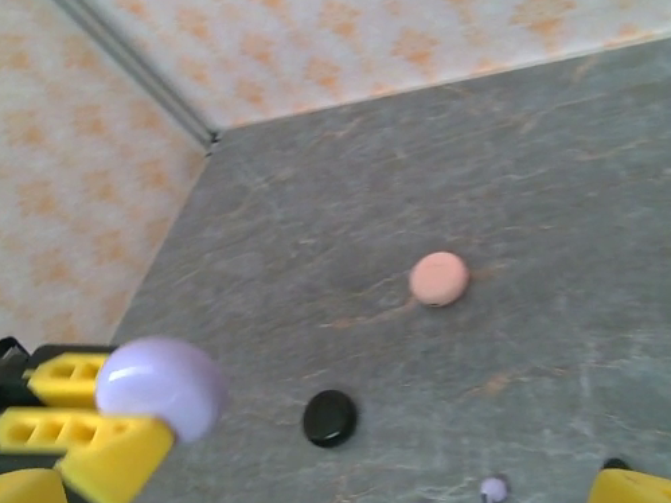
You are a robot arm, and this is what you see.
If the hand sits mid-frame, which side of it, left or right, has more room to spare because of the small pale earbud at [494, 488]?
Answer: left
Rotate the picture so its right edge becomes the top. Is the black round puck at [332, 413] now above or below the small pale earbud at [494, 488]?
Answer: below
